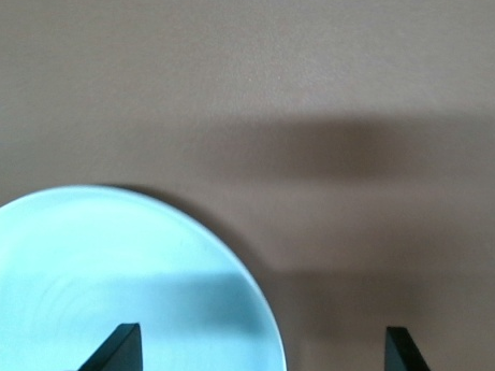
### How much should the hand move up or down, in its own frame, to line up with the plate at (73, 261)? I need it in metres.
Up by 0.014 meters

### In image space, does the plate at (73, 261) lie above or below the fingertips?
Above

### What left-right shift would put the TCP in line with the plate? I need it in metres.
Left by 0.103 meters

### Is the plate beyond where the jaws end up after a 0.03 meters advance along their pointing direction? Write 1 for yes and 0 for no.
1

